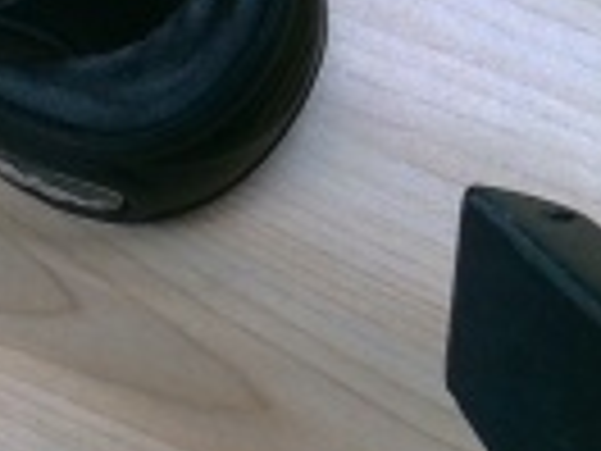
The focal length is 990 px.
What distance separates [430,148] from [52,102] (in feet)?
0.246

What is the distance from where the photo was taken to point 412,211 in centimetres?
19.2

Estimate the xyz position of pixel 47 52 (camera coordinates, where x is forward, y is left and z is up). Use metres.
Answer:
(0.127, 0.034, 0.023)

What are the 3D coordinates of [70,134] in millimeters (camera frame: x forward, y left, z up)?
(157, 37, 15)

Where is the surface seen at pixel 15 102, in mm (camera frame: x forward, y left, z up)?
(156, 47, 20)

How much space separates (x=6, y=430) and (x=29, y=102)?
0.062 m

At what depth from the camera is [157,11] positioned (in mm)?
126

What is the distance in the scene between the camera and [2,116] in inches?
6.18

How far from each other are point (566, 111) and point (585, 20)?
0.019 meters

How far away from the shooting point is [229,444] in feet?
0.593

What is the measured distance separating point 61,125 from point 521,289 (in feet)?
0.289

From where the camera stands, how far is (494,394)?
100 millimetres

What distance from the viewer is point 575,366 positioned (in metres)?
0.086

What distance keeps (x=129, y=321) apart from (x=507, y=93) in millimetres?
85

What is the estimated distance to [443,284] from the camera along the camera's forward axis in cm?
19.1

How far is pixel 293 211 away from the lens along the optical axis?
190mm

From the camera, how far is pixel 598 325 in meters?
0.082
